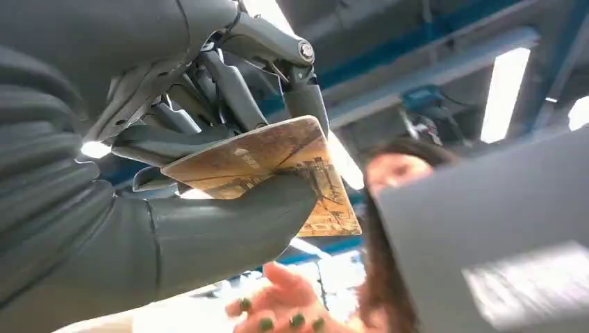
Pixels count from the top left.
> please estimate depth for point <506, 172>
183 millimetres.
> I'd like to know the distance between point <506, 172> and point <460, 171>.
26 millimetres.
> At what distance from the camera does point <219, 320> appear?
525 millimetres.
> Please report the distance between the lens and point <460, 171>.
196 millimetres.
